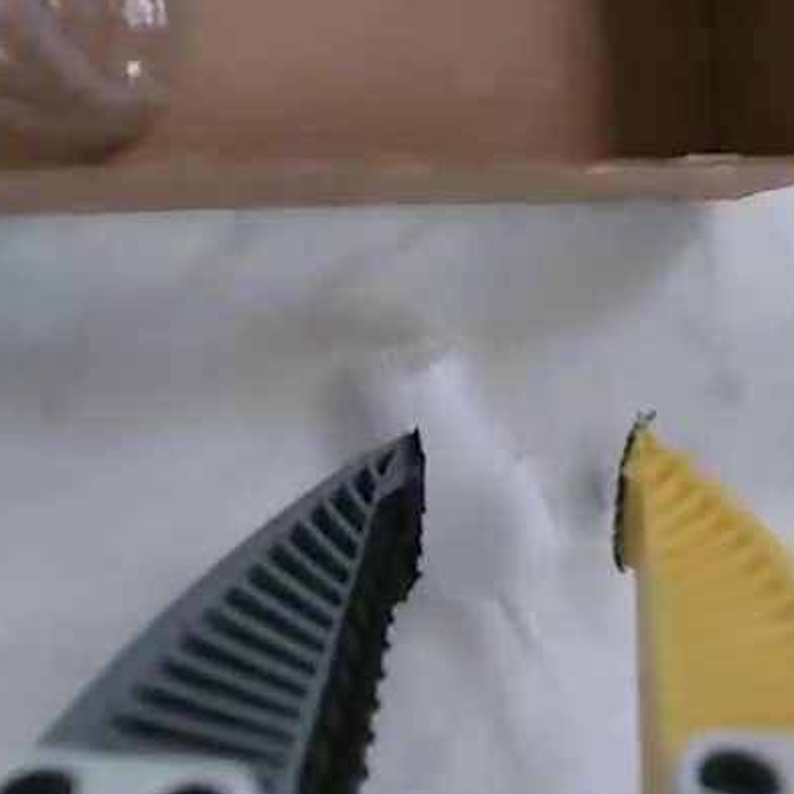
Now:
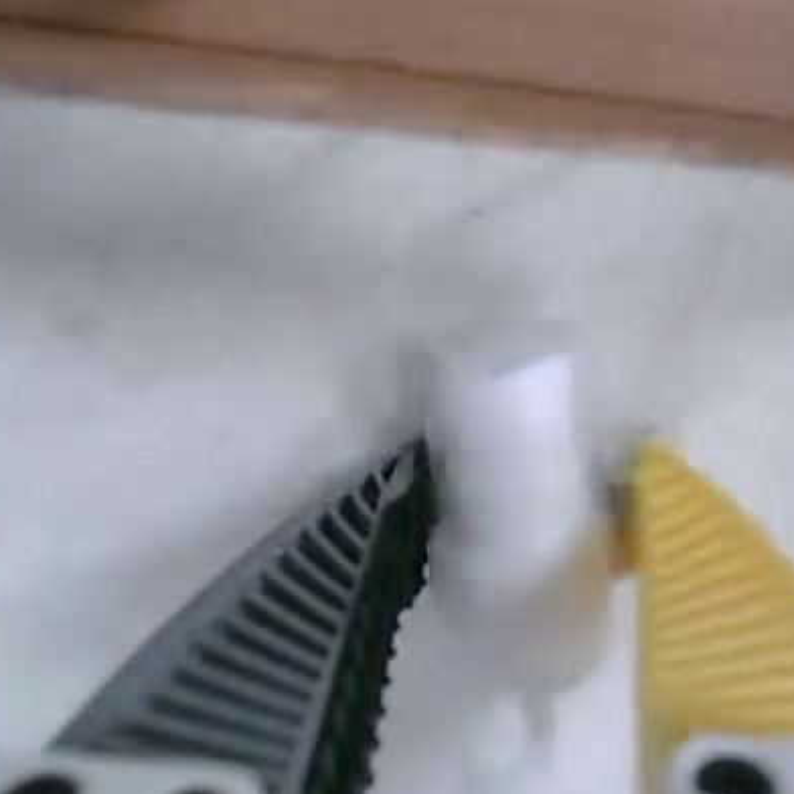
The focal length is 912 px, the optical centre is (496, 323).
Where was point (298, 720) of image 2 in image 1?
on the gripper
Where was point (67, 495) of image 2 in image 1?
[51, 551]
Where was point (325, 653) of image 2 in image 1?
on the gripper
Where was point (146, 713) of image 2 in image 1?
on the gripper
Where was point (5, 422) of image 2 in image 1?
out of view
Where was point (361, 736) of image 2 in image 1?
on the gripper
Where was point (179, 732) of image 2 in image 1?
on the gripper
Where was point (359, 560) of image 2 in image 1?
on the gripper
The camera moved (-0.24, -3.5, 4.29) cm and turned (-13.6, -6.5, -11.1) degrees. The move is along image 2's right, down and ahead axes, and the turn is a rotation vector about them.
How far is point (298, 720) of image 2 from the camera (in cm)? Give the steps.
In image 1: it moves with the camera, so can't triangulate
Estimated depth ~ 8.4 cm
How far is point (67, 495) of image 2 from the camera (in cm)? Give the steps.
In image 1: (51, 551)
Lens distortion: small
Without the rotation = (51, 551) rotated by (13.6, 6.5, 11.1) degrees = (167, 252)
Parallax in y = 252 - 495 = -243 px
Pixels from centre = 252 - 323 = -71 px
Depth = (focal length * move down - pixels from centre * move ahead) / parallax = (912 * (-3.5) - (-71) * 4.29) / (-243) = (-3192 - (-304.59)) / (-243) = -2887.41 / (-243) = 11.9 cm
